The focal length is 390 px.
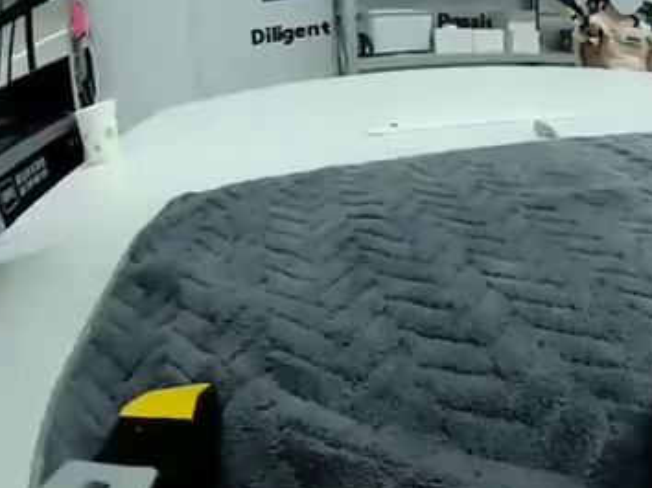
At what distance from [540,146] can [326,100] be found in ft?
1.334

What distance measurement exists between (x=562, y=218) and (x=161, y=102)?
2684mm

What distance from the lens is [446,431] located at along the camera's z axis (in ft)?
0.342

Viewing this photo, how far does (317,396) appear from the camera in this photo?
125 millimetres

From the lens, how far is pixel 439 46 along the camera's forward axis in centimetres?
203.9

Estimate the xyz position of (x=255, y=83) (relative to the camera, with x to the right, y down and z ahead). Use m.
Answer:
(-0.525, -1.045, 2.452)

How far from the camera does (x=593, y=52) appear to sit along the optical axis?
1242mm

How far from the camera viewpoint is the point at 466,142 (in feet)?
1.111

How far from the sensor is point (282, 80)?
2461 mm

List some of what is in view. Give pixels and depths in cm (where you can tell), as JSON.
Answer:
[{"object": "white bench", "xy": [23, 275]}, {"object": "dark grey herringbone-textured towel", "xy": [481, 275], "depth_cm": 16.5}, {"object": "paper cup", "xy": [100, 127]}]

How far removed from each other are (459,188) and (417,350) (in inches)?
5.68

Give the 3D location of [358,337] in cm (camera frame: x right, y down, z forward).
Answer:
(1.1, 3.6, 14.6)

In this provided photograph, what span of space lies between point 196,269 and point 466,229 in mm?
150

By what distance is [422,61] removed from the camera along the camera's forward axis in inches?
79.68

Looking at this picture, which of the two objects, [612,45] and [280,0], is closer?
[612,45]

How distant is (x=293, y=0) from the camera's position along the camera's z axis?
7.257ft

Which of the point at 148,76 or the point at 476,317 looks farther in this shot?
the point at 148,76

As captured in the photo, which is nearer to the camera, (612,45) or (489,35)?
(612,45)
